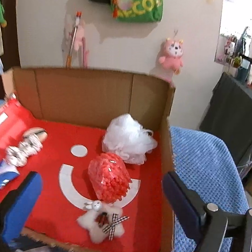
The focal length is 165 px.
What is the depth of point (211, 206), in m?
0.07
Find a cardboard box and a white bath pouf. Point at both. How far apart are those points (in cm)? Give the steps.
Cardboard box: pixel (91, 91), depth ≈ 32.1 cm
White bath pouf: pixel (128, 143), depth ≈ 25.6 cm
Difference in the image plane ≈ 11.5 cm
Depth difference = 32.1 − 25.6 = 6.5 cm
Straight-line distance = √(difference in the image plane² + depth difference²) = √(11.5² + 6.5²) = 13.2 cm
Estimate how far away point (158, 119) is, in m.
0.32
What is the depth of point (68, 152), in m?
0.31
